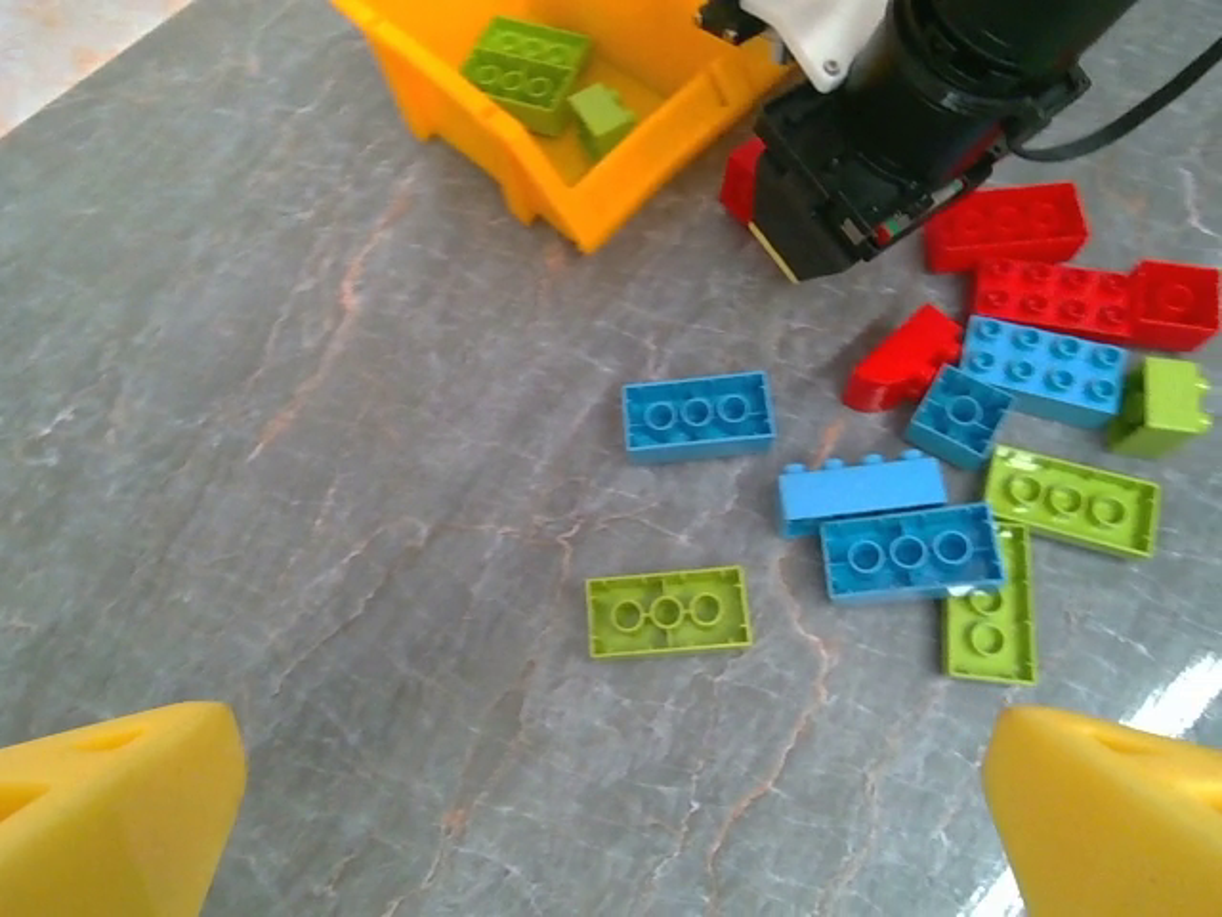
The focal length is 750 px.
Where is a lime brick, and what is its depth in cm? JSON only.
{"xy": [667, 612], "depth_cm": 31.7}
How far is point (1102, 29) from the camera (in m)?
0.207
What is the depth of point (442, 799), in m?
0.309
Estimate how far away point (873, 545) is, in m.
0.302
